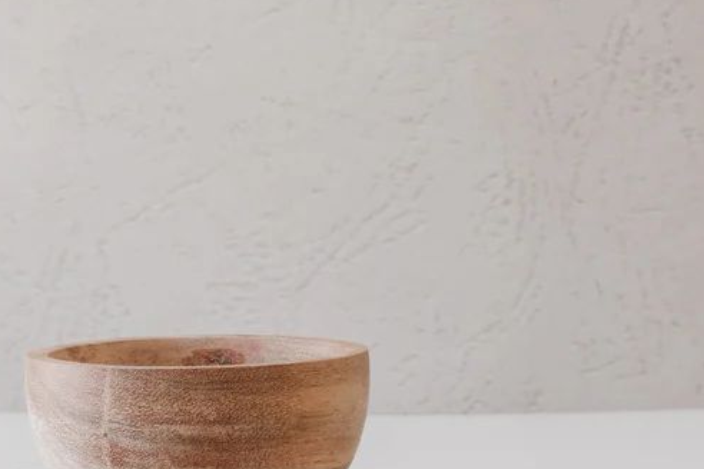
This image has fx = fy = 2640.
Where along the depth axis is the wooden bowl near [198, 423], counting from the camera?
Answer: 943 millimeters
Where along the depth axis is the point at [130, 399], counting from the camera?
Answer: 944 millimeters
Where along the depth axis is the point at [98, 425], counting from the camera?
Answer: 952 millimeters
Where along the depth axis is the point at [301, 426], counting from the camera?
Answer: 954 millimeters
Where along the depth axis is the point at [93, 396], counting from the camera?
Answer: 951 millimeters
In three-dimensional space, how far apart are the point at [93, 396] and the wooden bowl near [198, 423]?
Answer: 39 millimeters
What's the length of the vector from the point at [98, 425] to the point at [130, 399]?
Answer: 17 millimeters
